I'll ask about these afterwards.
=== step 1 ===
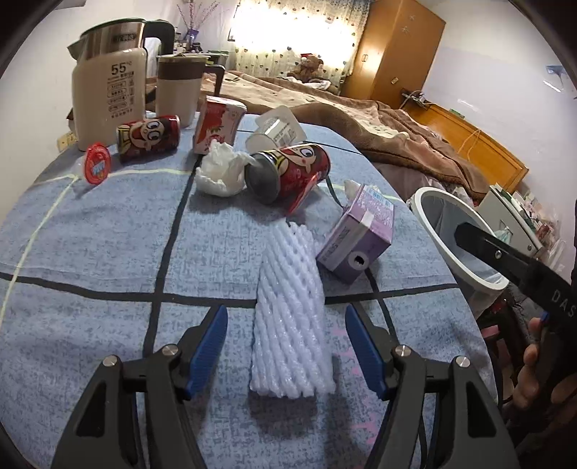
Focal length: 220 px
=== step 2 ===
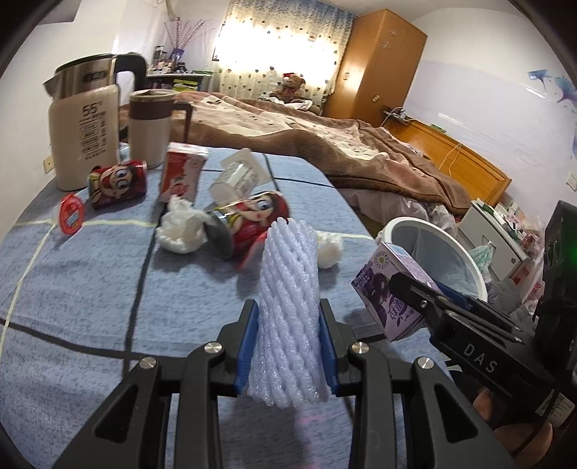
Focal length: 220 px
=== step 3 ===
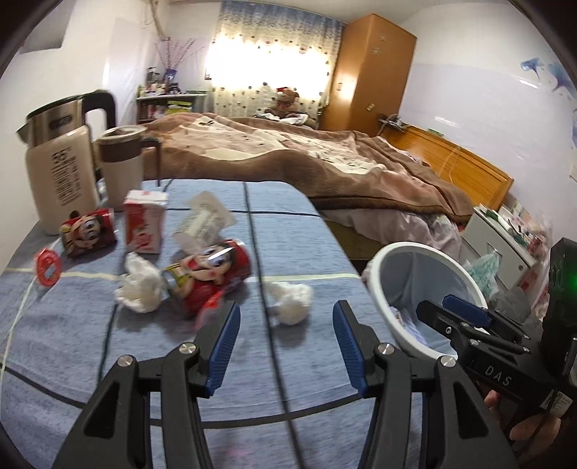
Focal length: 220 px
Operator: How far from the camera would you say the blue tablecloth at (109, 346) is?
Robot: 0.141 m
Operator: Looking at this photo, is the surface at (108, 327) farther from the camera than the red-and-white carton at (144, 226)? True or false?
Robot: False
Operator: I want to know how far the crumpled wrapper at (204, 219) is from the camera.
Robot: 0.245 m
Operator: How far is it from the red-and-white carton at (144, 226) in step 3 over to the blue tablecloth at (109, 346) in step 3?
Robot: 0.142 m
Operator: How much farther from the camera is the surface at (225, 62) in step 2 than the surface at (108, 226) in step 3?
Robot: 1.603 m
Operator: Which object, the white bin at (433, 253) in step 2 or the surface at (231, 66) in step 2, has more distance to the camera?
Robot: The surface at (231, 66) in step 2
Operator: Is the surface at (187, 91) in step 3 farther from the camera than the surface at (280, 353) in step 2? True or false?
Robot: True
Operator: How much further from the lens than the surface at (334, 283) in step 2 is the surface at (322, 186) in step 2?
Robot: 0.181 m
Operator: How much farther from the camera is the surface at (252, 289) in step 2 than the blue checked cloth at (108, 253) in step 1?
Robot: 0.069 m
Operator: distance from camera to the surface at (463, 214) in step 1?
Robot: 0.358 m
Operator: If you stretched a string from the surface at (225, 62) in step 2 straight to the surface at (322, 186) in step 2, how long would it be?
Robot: 2.582 m
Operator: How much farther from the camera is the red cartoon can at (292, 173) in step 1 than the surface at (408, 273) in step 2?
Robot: 0.045 m
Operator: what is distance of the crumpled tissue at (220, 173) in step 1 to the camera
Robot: 0.184 m
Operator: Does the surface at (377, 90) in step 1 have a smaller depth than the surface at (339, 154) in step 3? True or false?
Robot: False
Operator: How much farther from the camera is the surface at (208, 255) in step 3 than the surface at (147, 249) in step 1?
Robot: 0.057 m
